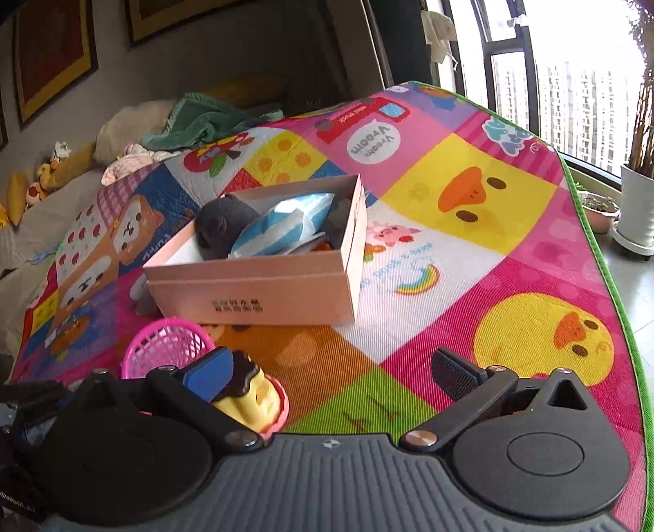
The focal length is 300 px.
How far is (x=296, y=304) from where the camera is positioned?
0.806ft

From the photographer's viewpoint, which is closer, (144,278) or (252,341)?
(252,341)

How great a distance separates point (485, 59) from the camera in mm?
2189

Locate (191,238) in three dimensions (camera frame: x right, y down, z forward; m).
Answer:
(-0.167, -0.046, 0.337)

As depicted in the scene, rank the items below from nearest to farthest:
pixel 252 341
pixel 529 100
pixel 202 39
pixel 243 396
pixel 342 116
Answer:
pixel 243 396, pixel 252 341, pixel 342 116, pixel 202 39, pixel 529 100

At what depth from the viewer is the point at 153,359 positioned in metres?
0.203

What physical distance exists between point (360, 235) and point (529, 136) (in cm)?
38.7

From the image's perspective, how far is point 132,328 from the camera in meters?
0.297

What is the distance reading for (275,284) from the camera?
237 mm

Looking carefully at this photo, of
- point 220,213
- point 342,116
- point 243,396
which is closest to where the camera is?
point 243,396

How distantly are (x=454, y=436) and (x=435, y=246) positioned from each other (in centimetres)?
30.1

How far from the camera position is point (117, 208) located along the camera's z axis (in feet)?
1.735

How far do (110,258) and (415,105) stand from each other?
0.657 metres

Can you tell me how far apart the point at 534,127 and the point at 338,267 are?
9.332ft

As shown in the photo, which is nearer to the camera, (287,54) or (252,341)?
(252,341)

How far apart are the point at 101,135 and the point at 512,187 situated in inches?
53.95

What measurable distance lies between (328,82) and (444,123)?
0.633 meters

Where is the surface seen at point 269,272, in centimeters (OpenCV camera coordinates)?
(-4.8, -0.4, 23.3)

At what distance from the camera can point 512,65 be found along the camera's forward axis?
189.8 centimetres

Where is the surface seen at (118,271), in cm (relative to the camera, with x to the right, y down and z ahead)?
(-37.8, -1.0, 44.6)

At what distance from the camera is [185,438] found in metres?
0.052

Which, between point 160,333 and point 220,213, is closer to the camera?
point 160,333

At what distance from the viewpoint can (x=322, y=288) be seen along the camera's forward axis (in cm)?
23.3
